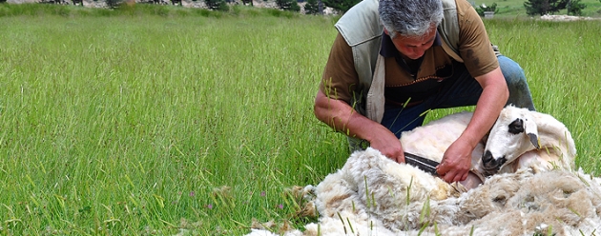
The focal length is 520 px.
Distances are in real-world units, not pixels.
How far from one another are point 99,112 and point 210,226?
6.25ft

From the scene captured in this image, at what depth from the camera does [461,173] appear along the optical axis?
8.87ft

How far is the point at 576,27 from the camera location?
34.8ft

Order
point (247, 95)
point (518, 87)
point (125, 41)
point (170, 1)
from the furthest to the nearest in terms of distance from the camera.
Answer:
point (170, 1) > point (125, 41) > point (247, 95) > point (518, 87)

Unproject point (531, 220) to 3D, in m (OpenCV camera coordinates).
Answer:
(0.98, 0.44, 2.23)

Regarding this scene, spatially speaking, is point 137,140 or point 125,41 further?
point 125,41

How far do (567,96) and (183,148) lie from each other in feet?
10.3

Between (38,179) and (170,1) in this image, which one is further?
(170,1)

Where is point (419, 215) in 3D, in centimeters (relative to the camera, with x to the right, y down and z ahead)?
(55, 45, 244)

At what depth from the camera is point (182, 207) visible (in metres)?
2.81

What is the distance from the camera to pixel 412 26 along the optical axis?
255 centimetres

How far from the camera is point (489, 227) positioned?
7.36 ft

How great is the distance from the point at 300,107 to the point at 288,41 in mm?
4605

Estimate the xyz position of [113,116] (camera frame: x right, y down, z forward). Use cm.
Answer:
(-138, -1, 386)

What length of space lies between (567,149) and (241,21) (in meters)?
15.2

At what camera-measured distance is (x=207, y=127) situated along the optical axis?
365 centimetres

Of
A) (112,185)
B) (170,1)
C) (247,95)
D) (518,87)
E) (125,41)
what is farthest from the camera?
(170,1)

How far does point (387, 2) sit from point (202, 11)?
854 inches

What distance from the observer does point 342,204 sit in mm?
2605

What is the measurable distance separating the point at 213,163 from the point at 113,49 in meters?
5.50

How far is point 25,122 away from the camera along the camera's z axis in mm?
3793

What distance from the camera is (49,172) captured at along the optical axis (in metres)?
2.90
